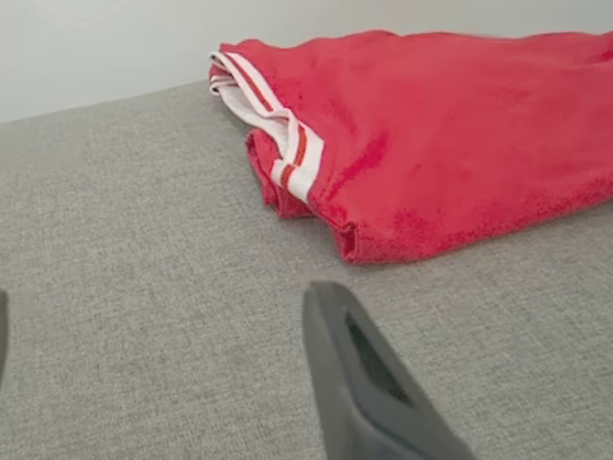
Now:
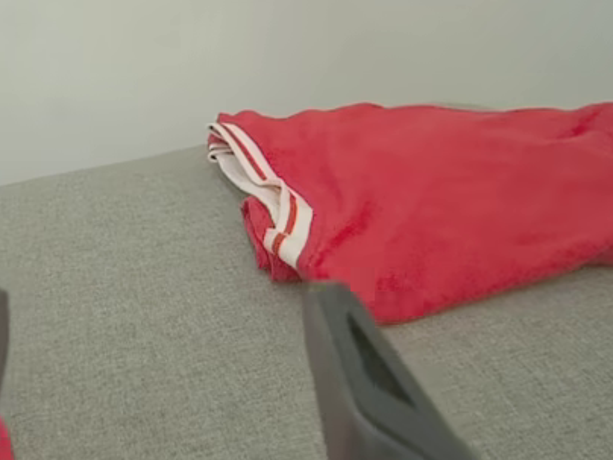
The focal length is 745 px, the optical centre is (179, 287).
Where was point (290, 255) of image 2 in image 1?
[300, 189]
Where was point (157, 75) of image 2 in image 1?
[154, 7]
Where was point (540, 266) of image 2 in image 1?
[570, 198]
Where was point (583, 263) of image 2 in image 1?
out of view
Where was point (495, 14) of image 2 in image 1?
out of view
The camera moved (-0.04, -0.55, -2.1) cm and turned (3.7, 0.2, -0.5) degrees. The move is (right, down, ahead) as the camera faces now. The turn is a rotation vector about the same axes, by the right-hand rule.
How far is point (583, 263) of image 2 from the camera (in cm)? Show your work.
Match in image 1: out of view, so can't triangulate
Estimated depth ≈ 30.5 cm
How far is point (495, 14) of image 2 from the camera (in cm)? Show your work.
Match in image 1: out of view, so can't triangulate
Estimated depth ≈ 64.8 cm
